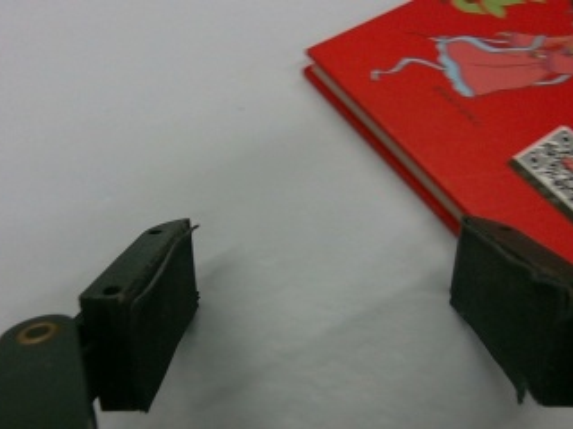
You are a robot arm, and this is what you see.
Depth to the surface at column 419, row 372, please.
0.095m.
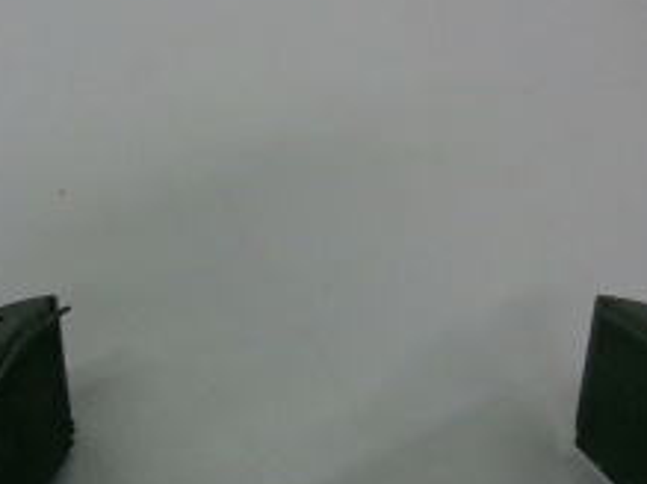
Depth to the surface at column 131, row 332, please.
0.107m.
